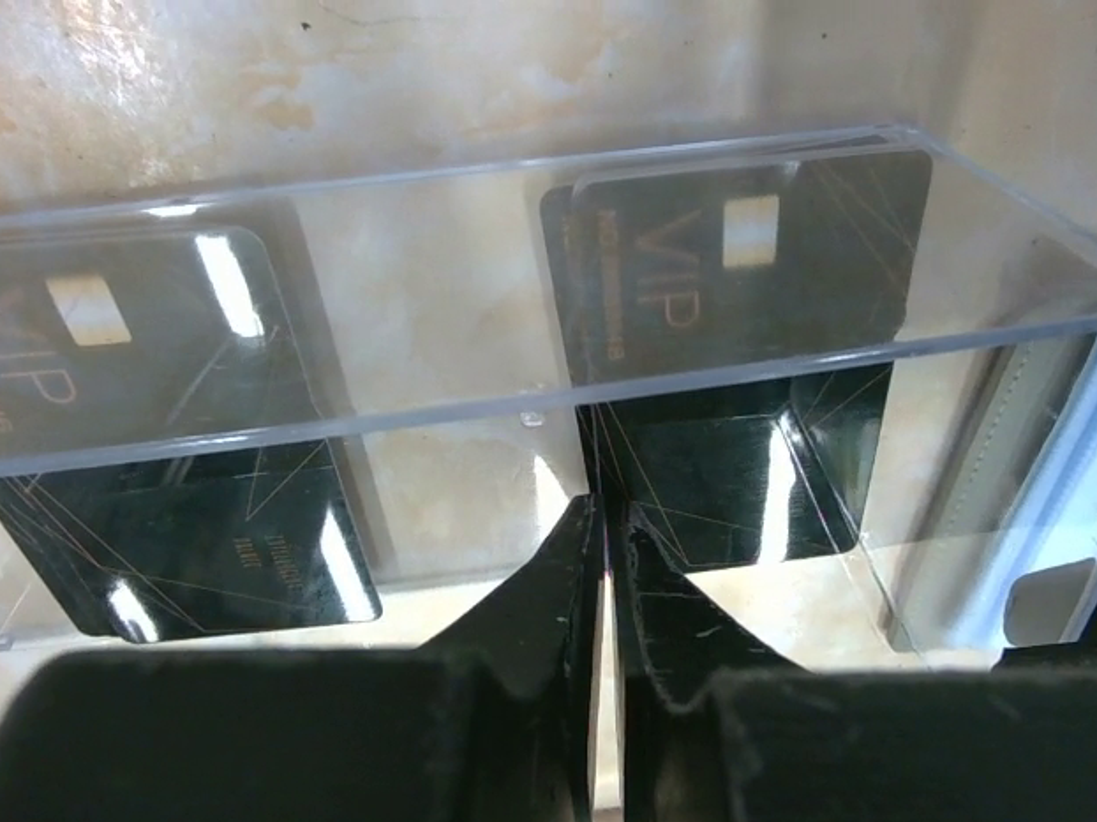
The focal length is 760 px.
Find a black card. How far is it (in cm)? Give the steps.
Pixel: (198, 545)
Opposite edges: (33, 567), (356, 529)
Size in the image = sqrt((356 - 33)**2 + (567 - 529)**2) = 325 px
Physical size ~ 6.4 cm
Depth = focal length * physical size / size in the image = 760 * 6.4 / 325 = 15.0 cm
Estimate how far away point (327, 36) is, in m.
0.102
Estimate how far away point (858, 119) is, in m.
0.117
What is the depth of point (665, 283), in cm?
12.3
